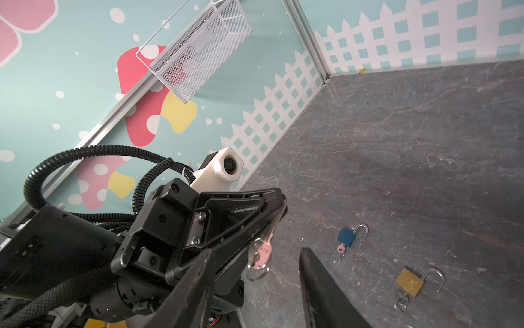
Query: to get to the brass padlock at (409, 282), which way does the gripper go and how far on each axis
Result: right by 21.6 cm, down by 17.6 cm and forward by 9.2 cm
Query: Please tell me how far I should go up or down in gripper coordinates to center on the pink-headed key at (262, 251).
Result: down by 2.3 cm
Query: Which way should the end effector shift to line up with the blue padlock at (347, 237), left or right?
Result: right
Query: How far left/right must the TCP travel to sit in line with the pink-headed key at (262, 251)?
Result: right by 0.5 cm
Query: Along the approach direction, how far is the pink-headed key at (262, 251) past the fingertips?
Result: roughly 2.3 cm
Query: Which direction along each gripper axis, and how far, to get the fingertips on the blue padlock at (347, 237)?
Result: right by 17.0 cm, down by 19.2 cm and forward by 17.9 cm
